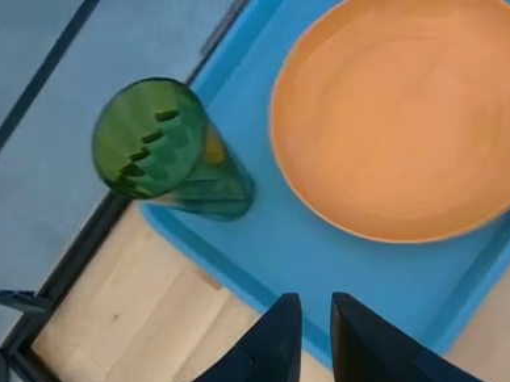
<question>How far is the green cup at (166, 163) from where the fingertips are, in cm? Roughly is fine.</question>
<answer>About 28cm straight-line.</answer>
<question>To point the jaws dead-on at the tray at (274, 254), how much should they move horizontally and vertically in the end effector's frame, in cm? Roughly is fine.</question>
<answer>It's 1cm left and 10cm down.</answer>
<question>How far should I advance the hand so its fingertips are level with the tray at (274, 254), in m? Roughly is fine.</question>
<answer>About 0.30m along the axis.</answer>
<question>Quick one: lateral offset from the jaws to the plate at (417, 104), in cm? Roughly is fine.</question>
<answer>Around 12cm right.</answer>
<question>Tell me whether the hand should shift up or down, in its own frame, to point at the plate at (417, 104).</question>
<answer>The gripper should go up.</answer>
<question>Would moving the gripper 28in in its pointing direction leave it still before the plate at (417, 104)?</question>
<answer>no</answer>
